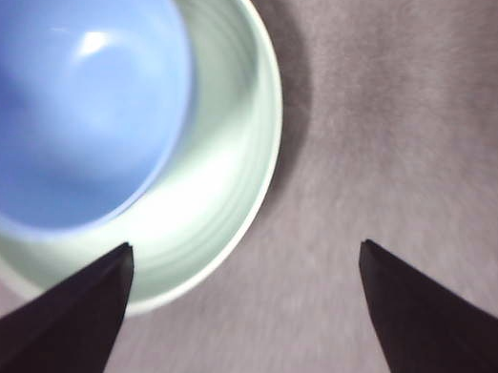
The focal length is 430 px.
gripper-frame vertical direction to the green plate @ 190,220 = Down
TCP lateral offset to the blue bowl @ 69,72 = Left: 10.6 cm
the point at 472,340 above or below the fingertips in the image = Below
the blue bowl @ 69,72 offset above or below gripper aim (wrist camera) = Up: 2.3 cm
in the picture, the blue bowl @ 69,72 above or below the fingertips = Above
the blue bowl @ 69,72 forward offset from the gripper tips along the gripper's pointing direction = 15.6 cm
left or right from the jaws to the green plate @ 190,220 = Left
